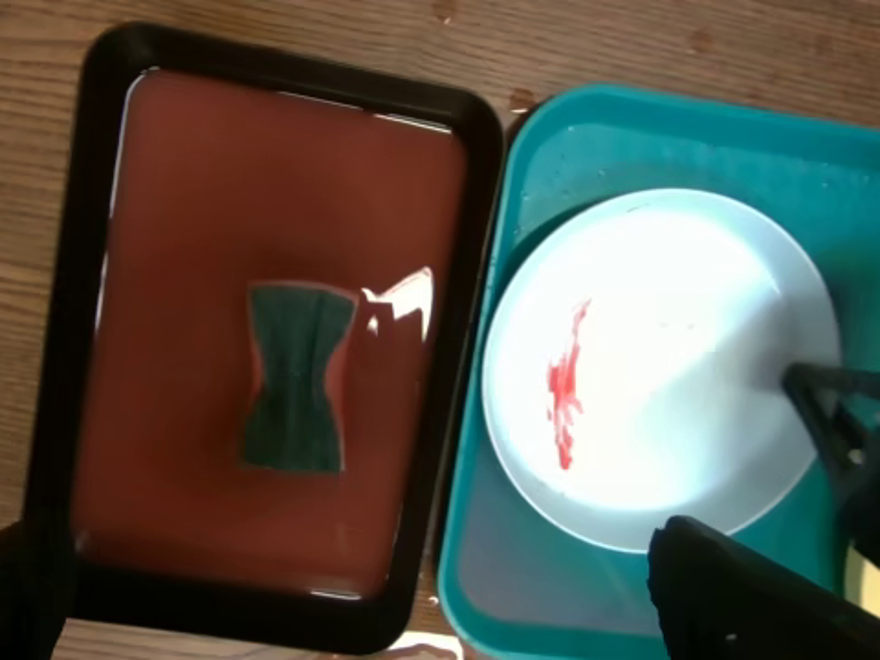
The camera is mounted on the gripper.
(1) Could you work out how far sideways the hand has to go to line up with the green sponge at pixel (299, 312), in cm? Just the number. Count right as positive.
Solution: -3
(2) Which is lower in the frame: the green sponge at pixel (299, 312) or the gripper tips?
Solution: the gripper tips
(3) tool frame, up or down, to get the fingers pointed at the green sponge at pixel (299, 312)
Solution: down
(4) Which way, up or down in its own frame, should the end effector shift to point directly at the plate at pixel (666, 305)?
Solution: down
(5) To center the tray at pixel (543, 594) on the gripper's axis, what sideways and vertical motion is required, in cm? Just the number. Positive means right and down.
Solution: 10, 21
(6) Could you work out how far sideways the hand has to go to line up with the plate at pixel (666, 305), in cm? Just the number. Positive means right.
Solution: 16
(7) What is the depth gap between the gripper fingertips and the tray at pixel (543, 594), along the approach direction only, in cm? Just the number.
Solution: 16
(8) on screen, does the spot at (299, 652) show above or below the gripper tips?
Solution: below
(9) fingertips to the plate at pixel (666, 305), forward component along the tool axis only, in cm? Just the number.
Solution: 22
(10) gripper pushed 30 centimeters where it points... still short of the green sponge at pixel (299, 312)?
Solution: no
